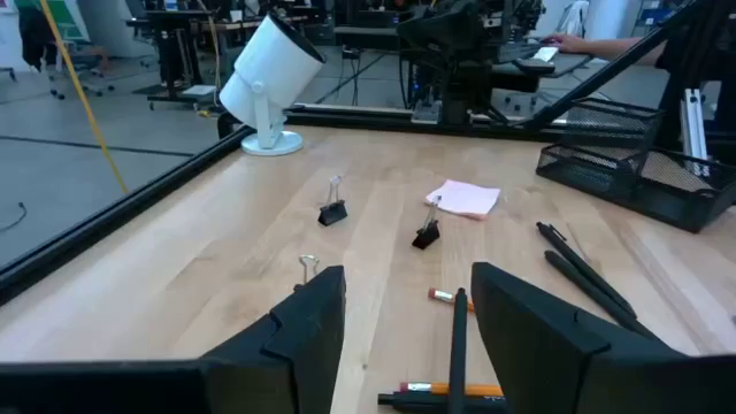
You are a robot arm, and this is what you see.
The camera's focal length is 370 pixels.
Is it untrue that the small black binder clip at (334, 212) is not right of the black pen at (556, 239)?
no
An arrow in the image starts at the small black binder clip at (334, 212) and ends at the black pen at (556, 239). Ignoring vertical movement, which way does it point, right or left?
right
